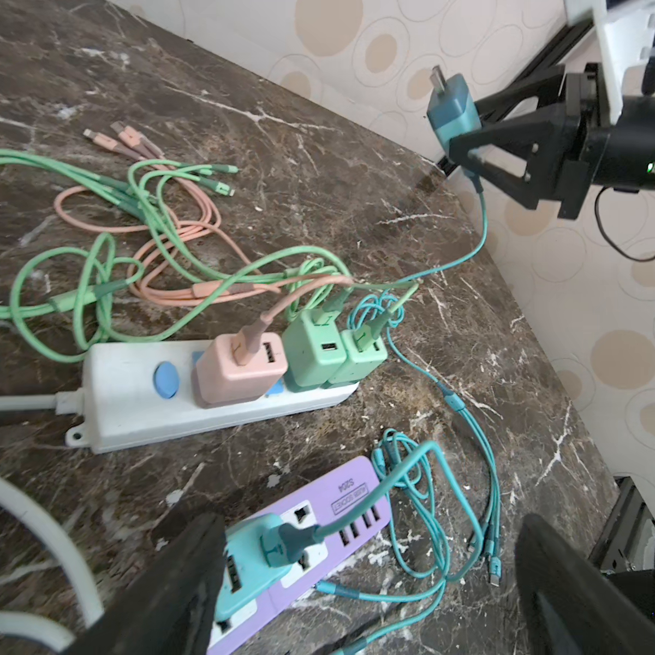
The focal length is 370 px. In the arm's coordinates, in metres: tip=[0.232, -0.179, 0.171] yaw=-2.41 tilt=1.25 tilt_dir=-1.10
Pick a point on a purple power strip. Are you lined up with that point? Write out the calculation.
Purple power strip: pixel (346, 485)
Going straight down, the gripper lands at: (229, 582)
Offset right in the image ≈ 0.087 m
Offset up in the image ≈ 0.063 m
Image right, in the arm's axes = (cos(yaw), sin(yaw)) = (cos(-2.41), sin(-2.41)) = (-0.744, -0.668)
Image up, in the arm's axes = (-sin(yaw), cos(yaw)) = (0.668, -0.744)
Move = offset right × image right + offset up × image up = 0.087 × (-0.744, -0.668) + 0.063 × (0.668, -0.744) = (-0.023, -0.105) m
Target = tip + move = (0.232, -0.179) + (-0.023, -0.105) = (0.209, -0.284) m
Distance to move = √((-0.023)² + (-0.105)²) = 0.107 m
Lined up (within 0.02 m)? 0.107 ≥ 0.02, so no
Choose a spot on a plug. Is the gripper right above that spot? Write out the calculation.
Plug: pixel (313, 344)
Going straight down, the gripper lands at: (229, 582)
Offset right in the image ≈ 0.027 m
Offset up in the image ≈ 0.124 m
Image right, in the arm's axes = (cos(yaw), sin(yaw)) = (cos(-2.41), sin(-2.41)) = (-0.744, -0.668)
Image up, in the arm's axes = (-sin(yaw), cos(yaw)) = (0.668, -0.744)
Move = offset right × image right + offset up × image up = 0.027 × (-0.744, -0.668) + 0.124 × (0.668, -0.744) = (0.063, -0.110) m
Target = tip + move = (0.232, -0.179) + (0.063, -0.110) = (0.295, -0.289) m
Distance to move = √(0.063² + (-0.110)²) = 0.127 m
Lined up (within 0.02 m)? 0.127 ≥ 0.02, so no
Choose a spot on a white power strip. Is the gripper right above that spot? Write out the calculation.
White power strip: pixel (131, 415)
Going straight down, the gripper lands at: (229, 582)
Offset right in the image ≈ -0.053 m
Offset up in the image ≈ 0.072 m
Image right, in the arm's axes = (cos(yaw), sin(yaw)) = (cos(-2.41), sin(-2.41)) = (-0.744, -0.668)
Image up, in the arm's axes = (-sin(yaw), cos(yaw)) = (0.668, -0.744)
Move = offset right × image right + offset up × image up = -0.053 × (-0.744, -0.668) + 0.072 × (0.668, -0.744) = (0.088, -0.018) m
Target = tip + move = (0.232, -0.179) + (0.088, -0.018) = (0.320, -0.197) m
Distance to move = √(0.088² + (-0.018)²) = 0.090 m
Lined up (within 0.02 m)? 0.090 ≥ 0.02, so no
